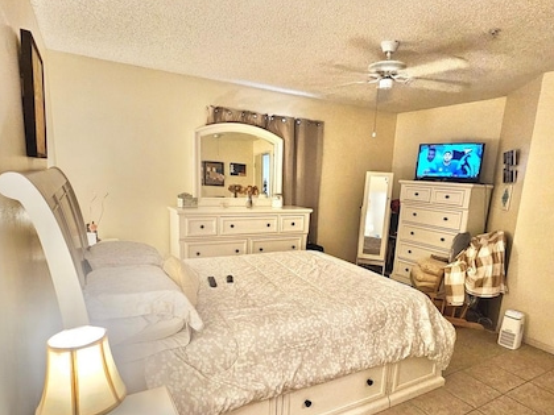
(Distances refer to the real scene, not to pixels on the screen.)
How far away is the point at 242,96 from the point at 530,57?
2.65 m

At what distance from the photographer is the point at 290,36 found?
2.42 m

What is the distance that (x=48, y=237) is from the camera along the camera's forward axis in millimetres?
1065

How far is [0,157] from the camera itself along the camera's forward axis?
115 centimetres

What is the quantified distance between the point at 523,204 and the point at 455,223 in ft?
2.19

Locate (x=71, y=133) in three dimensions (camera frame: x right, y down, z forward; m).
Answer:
(-1.82, -0.64, 3.15)

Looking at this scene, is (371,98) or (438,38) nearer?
(438,38)

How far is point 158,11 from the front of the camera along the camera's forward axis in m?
2.21

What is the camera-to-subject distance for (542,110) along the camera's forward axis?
2.87 meters

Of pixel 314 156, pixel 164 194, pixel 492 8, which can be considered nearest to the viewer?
pixel 492 8

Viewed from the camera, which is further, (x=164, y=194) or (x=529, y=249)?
(x=164, y=194)

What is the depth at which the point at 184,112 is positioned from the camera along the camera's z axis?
3.58 m

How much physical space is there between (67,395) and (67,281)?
401 mm

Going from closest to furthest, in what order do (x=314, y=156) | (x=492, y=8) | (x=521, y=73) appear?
1. (x=492, y=8)
2. (x=521, y=73)
3. (x=314, y=156)

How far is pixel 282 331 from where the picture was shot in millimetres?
1601

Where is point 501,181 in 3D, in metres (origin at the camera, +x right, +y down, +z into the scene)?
(2.35, -0.26, 3.38)

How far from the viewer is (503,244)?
305 centimetres

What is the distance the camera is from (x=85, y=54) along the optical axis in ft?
10.2

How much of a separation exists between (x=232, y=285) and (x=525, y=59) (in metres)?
2.76

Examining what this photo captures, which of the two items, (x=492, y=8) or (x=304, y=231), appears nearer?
(x=492, y=8)

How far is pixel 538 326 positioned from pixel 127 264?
340cm

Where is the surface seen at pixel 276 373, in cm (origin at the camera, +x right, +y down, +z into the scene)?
(0, 82, 155)

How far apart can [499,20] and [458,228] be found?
210 cm
